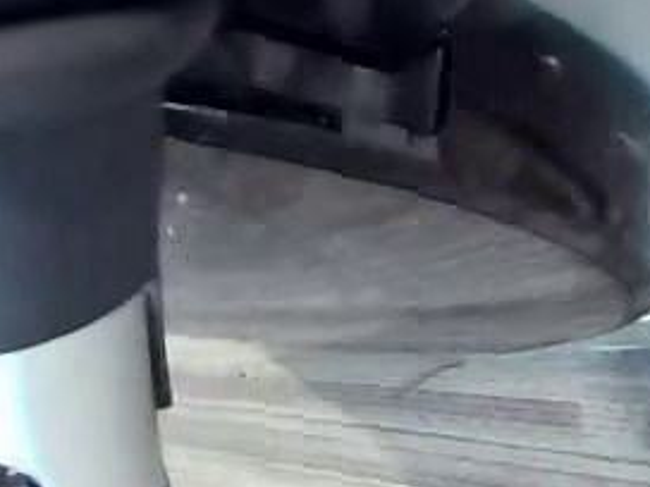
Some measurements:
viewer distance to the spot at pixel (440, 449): 67.9 cm
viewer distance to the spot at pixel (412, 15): 12.1 cm
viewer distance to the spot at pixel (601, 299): 28.1 cm
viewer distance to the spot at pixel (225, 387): 85.0 cm
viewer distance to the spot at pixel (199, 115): 15.8 cm
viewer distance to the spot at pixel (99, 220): 7.7 cm
